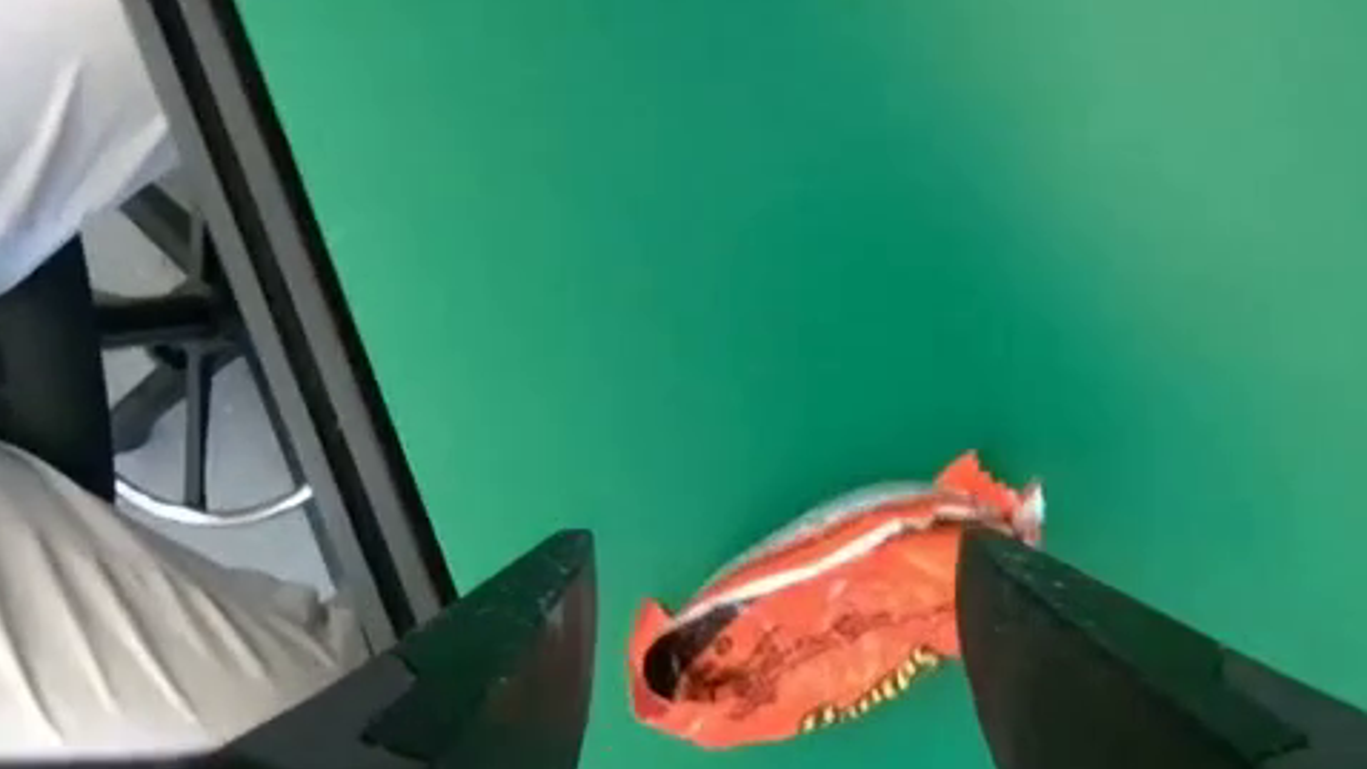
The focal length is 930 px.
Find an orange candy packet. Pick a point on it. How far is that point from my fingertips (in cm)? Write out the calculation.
Where the fingertips would meet: at (790, 568), depth ≈ 10.9 cm
Orange candy packet: at (825, 633), depth ≈ 15.1 cm
Forward = object depth - fingertip depth = 15.1 - 10.9 = 4.2 cm
Right of the fingertips ≈ 1.0 cm
Down from the fingertips ≈ 1.8 cm
Straight-line distance = √(forward² + right² + down²) = √(4.2² + 1.0² + 1.8²) = 4.7 cm
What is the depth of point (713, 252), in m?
0.162
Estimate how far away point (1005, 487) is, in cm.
15.1
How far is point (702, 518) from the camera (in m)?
0.172
